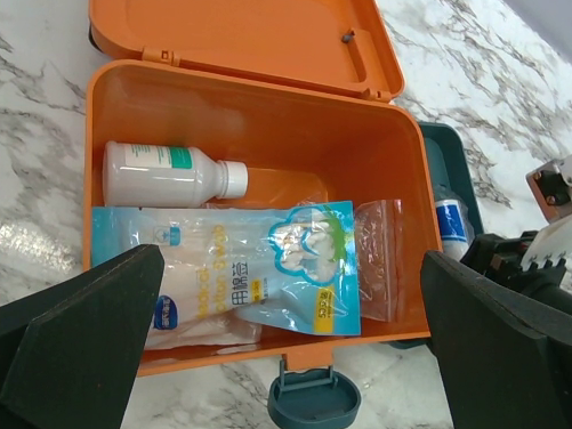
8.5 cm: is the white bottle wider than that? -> Nope.
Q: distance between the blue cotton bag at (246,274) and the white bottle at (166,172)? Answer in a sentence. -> I get 8.9 cm.
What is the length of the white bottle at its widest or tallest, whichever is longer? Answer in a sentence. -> It comes to about 10.2 cm.
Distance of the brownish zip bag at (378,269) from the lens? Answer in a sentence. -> The brownish zip bag at (378,269) sits about 32.6 cm away.
